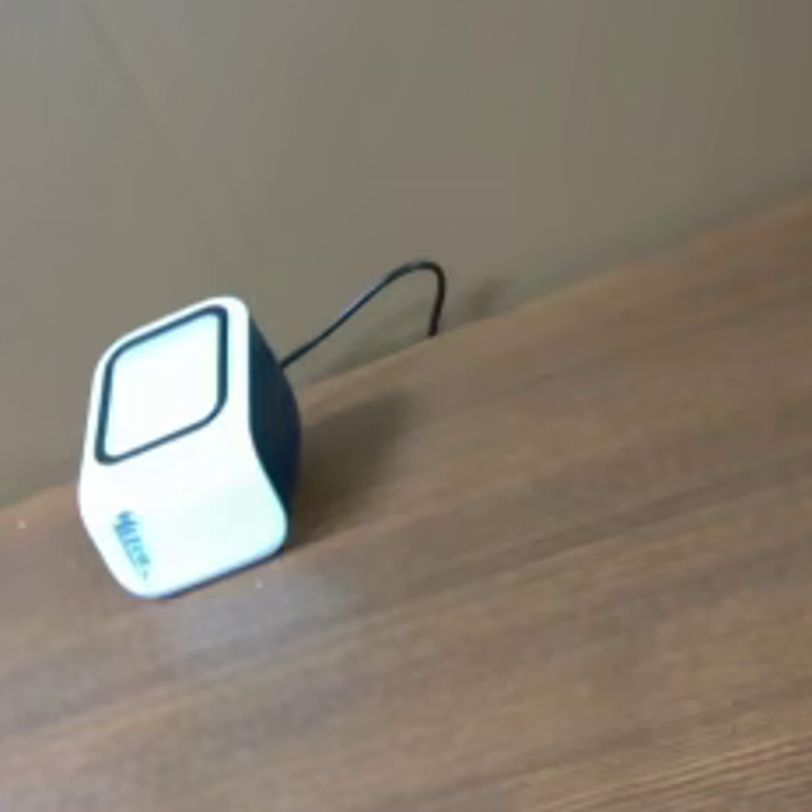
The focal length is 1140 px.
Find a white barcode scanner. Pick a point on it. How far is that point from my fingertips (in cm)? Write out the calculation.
Where the fingertips would meet: pixel (494, 745), depth ≈ 9.5 cm
White barcode scanner: pixel (194, 404), depth ≈ 52.2 cm
Ahead = object depth − fingertip depth = 52.2 − 9.5 = 42.7 cm
Right of the fingertips ≈ -13.9 cm
Down from the fingertips ≈ 0.0 cm
Distance = √(ahead² + right² + down²) = √(42.7² + (-13.9)² + 0.0²) = 44.9 cm
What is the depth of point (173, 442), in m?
0.51
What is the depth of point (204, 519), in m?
0.50
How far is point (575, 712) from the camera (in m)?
0.35
